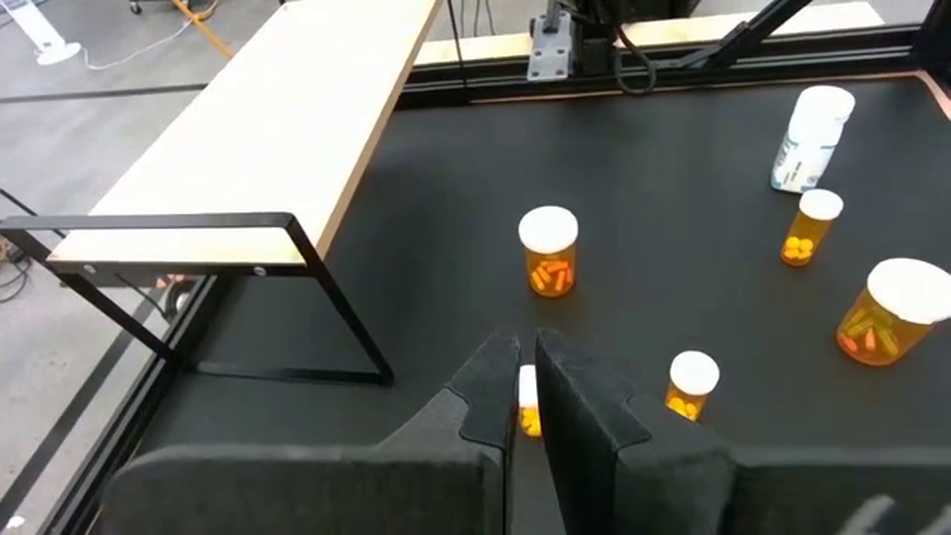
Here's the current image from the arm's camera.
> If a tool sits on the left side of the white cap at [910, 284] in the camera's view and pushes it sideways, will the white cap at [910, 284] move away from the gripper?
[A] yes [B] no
A
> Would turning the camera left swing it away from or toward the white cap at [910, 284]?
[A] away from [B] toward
A
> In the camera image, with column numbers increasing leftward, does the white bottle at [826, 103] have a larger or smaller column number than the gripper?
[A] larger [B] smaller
B
